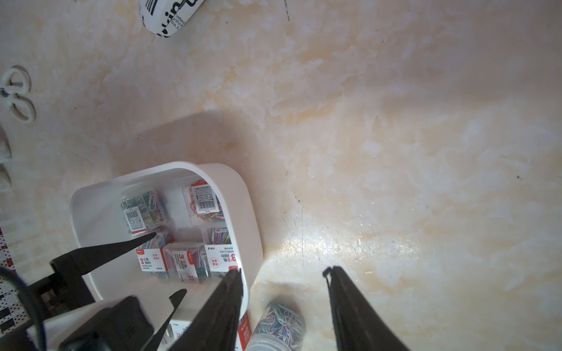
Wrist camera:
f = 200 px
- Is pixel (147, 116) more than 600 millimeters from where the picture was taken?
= no
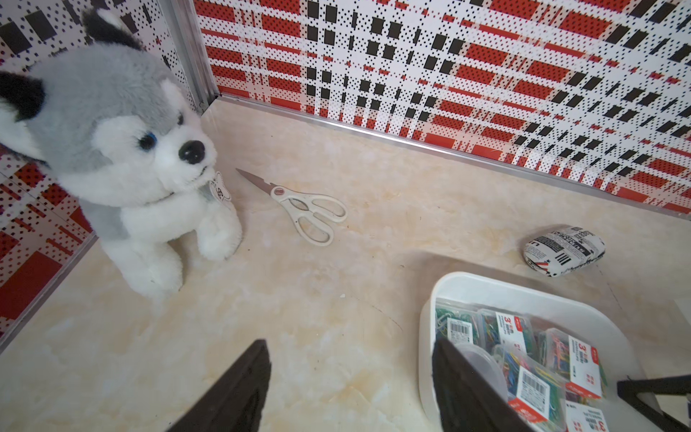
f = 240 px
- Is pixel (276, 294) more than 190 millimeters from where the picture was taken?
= yes
